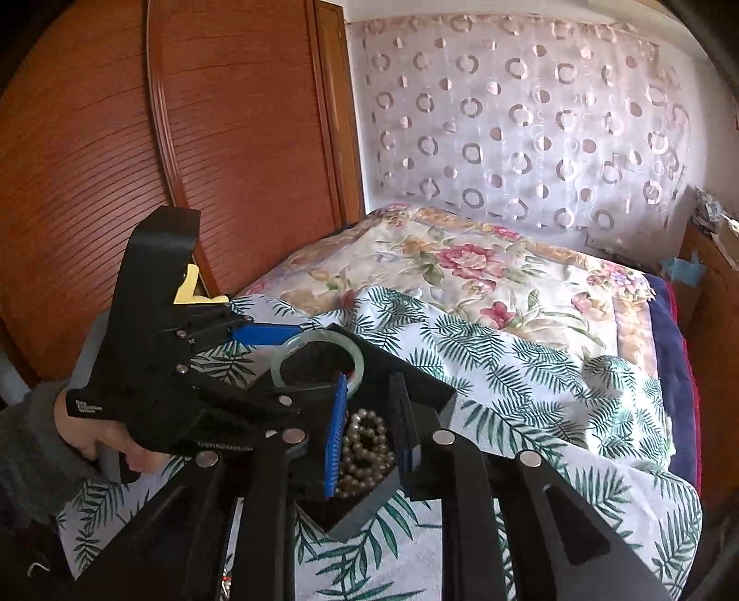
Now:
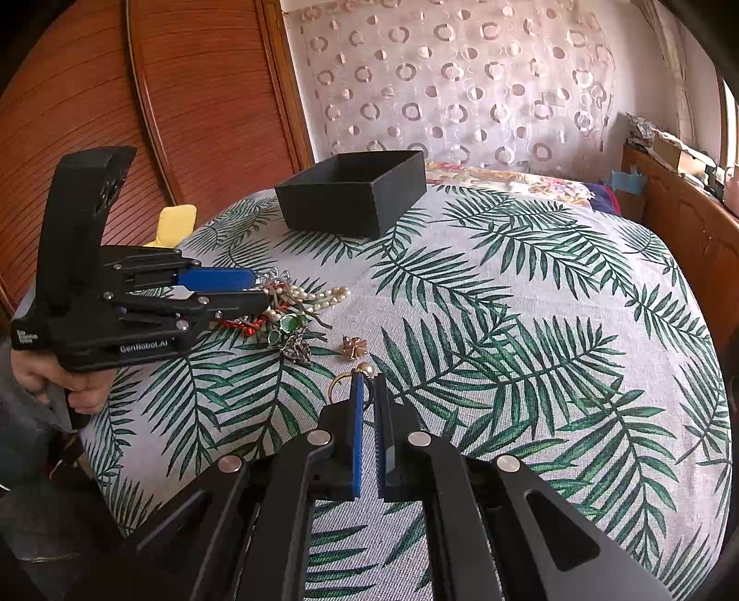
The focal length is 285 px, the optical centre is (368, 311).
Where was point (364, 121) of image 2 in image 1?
[420, 155]
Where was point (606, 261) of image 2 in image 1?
out of view
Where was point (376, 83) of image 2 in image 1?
[438, 116]
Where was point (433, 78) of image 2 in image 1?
[499, 119]
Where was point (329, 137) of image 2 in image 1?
[381, 167]
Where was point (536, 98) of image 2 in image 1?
[606, 158]
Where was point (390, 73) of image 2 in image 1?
[454, 106]
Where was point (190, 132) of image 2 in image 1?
[212, 159]
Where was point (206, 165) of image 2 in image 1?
[228, 199]
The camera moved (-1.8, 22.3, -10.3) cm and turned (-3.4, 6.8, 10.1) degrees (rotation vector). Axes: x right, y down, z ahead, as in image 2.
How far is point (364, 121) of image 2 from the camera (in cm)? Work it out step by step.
In image 1: (420, 155)
Lens distortion: too large to triangulate
Depth by eye ≈ 184.4 cm
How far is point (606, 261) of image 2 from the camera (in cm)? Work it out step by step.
In image 1: out of view, so can't triangulate
Depth by eye ≈ 18.6 cm
